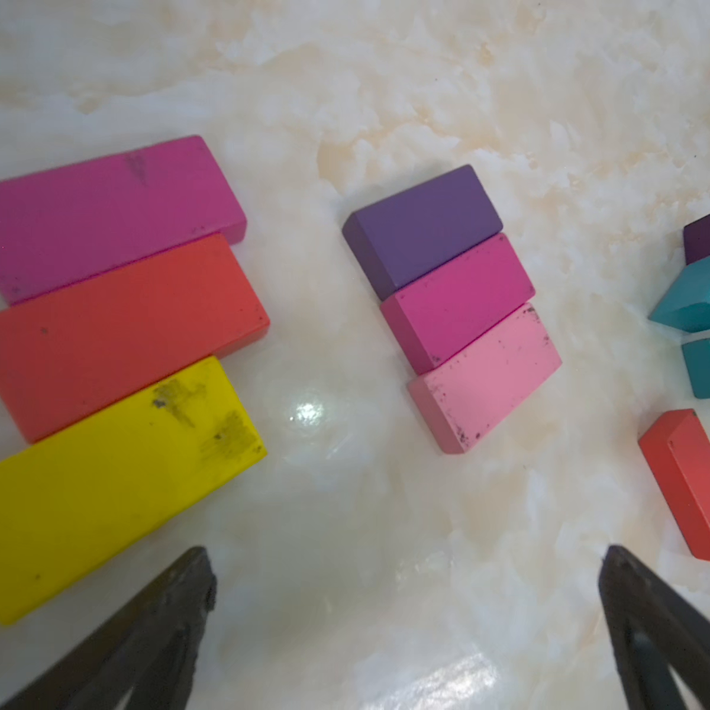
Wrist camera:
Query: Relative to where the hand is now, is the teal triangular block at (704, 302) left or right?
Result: Right
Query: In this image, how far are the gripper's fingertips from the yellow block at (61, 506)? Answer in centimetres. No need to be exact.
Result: 8 centimetres
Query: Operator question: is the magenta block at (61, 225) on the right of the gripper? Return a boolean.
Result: False
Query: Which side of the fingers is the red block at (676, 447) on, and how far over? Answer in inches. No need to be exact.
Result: Right by 5 inches
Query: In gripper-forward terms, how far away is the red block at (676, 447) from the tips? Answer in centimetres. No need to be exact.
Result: 8 centimetres
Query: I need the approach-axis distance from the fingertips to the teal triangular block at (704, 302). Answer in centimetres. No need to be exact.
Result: 12 centimetres
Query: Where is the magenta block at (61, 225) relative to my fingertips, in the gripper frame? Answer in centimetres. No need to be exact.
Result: Left by 9 centimetres, up by 7 centimetres, forward by 4 centimetres
